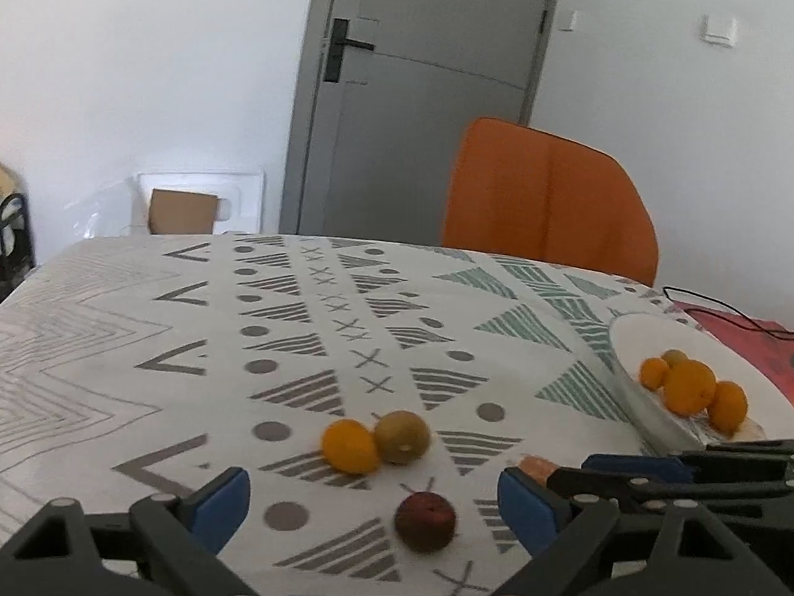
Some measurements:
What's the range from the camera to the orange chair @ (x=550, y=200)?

75.6 cm

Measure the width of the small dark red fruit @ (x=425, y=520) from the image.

2.5 cm

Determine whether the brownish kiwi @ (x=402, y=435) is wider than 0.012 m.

yep

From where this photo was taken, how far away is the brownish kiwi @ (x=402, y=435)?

20.7 cm

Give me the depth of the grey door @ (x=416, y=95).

140.8 cm

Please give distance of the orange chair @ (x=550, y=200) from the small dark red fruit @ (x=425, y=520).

74.8 cm

